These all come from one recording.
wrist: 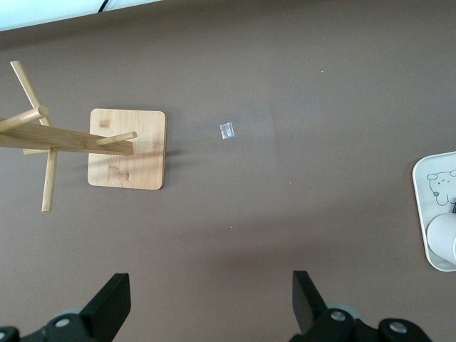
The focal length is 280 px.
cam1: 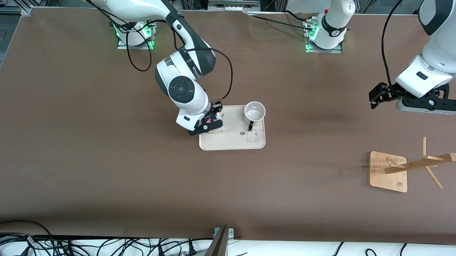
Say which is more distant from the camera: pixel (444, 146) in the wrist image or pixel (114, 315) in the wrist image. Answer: pixel (444, 146) in the wrist image
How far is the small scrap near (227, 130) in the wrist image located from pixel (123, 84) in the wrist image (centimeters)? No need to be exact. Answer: 24 cm
